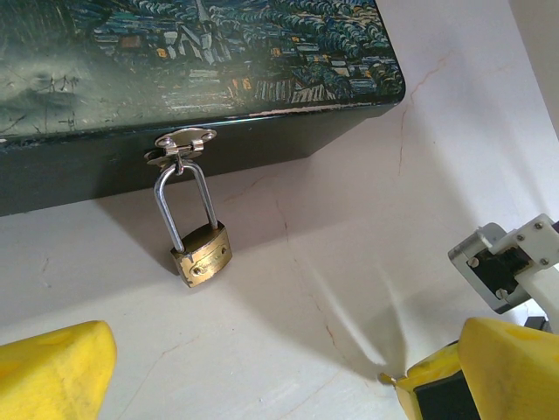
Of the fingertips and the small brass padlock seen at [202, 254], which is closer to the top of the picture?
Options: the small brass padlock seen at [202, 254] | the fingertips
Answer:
the small brass padlock seen at [202, 254]
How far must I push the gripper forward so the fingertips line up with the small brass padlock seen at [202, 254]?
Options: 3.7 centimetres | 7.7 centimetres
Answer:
7.7 centimetres
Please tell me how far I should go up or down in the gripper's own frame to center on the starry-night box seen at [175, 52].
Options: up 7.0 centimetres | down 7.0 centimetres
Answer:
up 7.0 centimetres
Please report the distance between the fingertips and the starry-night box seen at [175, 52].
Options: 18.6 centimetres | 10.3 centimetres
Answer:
10.3 centimetres
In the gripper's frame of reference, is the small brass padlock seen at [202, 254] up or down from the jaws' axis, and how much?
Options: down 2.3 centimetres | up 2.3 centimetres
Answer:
down 2.3 centimetres
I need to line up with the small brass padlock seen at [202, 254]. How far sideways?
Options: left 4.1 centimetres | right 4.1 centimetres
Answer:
left 4.1 centimetres
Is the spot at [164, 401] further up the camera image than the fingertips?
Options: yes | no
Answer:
no
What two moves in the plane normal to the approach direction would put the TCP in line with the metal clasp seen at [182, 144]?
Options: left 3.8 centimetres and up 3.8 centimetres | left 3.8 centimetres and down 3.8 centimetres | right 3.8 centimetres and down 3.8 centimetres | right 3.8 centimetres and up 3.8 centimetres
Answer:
left 3.8 centimetres and up 3.8 centimetres
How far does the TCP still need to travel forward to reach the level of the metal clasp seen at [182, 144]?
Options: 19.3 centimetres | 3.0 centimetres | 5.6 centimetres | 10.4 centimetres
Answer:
5.6 centimetres
